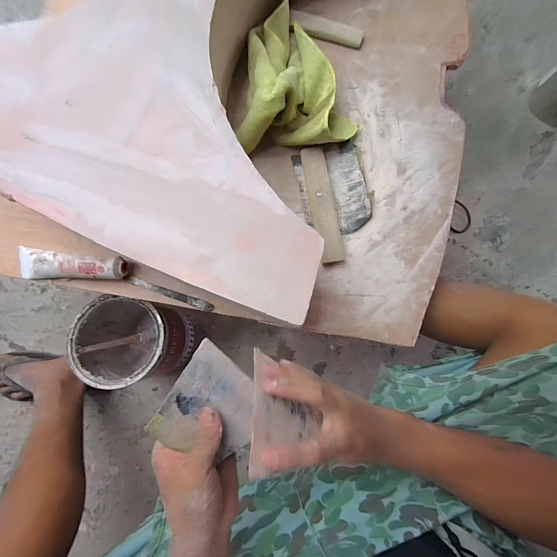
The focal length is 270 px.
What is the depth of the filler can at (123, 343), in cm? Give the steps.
Opposite edges: (66, 343), (195, 343)
True span ≈ 27.2 cm
Span in pixels = 195 - 66 = 129 px
Distance = focal length * true span / span in pixels = 270 * 27.2 / 129 = 56.9 cm
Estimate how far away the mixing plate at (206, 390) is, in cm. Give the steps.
Opposite edges: (230, 358), (171, 449)
True span ≈ 10.8 cm
Span in pixels = sqrt((230 - 171)^2 + (449 - 358)^2) = 108 px
Distance = focal length * true span / span in pixels = 270 * 10.8 / 108 = 27.0 cm
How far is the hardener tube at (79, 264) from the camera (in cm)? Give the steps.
Opposite edges: (19, 261), (127, 273)
True span ≈ 16.7 cm
Span in pixels = sqrt((127 - 19)^2 + (273 - 261)^2) = 109 px
Distance = focal length * true span / span in pixels = 270 * 16.7 / 109 = 41.4 cm
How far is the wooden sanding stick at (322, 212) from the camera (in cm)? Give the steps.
Opposite edges: (309, 147), (334, 264)
True span ≈ 19.7 cm
Span in pixels = sqrt((334 - 309)^2 + (264 - 147)^2) = 120 px
Distance = focal length * true span / span in pixels = 270 * 19.7 / 120 = 44.3 cm
